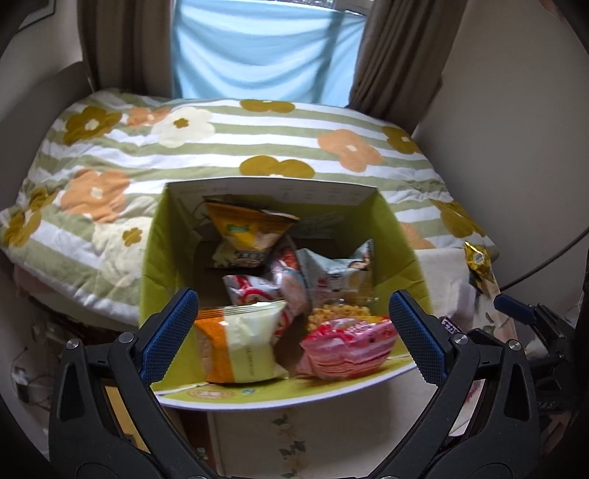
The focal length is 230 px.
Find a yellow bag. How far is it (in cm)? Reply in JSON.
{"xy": [250, 227], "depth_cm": 27.1}
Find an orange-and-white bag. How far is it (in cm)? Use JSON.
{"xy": [239, 342], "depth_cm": 20.3}
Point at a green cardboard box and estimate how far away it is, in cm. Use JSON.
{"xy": [154, 258], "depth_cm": 21.3}
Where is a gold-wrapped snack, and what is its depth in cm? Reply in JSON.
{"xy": [478, 261], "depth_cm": 41.8}
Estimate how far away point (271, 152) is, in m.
0.823
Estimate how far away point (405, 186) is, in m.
0.881
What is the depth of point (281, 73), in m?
1.107
